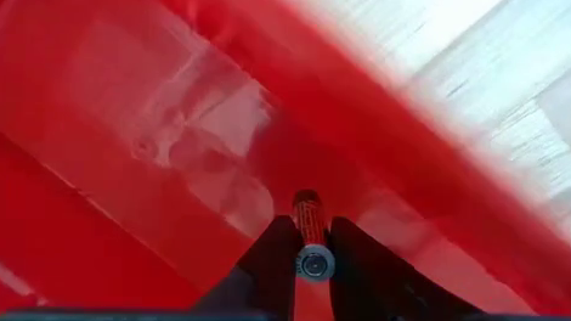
Comparing the small red-cased cylindrical battery at [307, 229] with pixel [425, 209], the object at greater depth is pixel [425, 209].
Pixel [410, 182] sits 5.6 inches from the camera.
The camera is separated from pixel [293, 86] by 5.4 inches.
From the viewpoint of this photo, pixel [509, 12] is 5.1 inches away.
Pixel [509, 193] and the small red-cased cylindrical battery at [307, 229] sit about 3.2 inches from each other.
Pixel [509, 193] is at a depth of 5.5 inches.
The distance from the camera to pixel [244, 44] comes out to 5.3 inches.
